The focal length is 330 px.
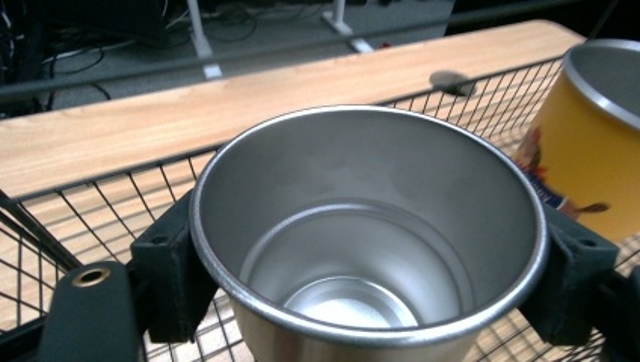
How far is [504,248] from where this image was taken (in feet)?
0.24

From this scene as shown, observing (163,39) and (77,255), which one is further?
(163,39)

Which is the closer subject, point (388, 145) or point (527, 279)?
point (527, 279)

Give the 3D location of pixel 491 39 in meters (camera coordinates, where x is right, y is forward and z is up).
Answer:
(0.219, 0.417, 0.182)

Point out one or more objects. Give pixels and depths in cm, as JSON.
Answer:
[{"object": "plain steel cup", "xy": [370, 233], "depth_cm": 11.9}]

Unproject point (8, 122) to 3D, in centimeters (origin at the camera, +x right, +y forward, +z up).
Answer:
(-24.6, 25.7, 4.6)

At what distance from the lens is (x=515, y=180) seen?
0.07m

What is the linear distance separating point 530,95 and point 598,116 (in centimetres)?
24.4

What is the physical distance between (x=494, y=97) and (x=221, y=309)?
318mm

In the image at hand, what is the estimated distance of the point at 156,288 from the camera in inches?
2.61

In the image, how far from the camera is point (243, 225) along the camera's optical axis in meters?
0.09

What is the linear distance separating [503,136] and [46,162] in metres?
0.36

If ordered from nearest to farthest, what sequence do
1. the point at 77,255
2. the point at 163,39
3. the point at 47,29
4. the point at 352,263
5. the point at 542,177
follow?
the point at 352,263
the point at 542,177
the point at 77,255
the point at 163,39
the point at 47,29

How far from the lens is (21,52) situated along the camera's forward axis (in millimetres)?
1211

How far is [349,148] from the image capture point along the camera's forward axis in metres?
0.10

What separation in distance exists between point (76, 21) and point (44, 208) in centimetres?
154.9

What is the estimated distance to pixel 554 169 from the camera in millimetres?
153

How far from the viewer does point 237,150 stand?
8.2 cm
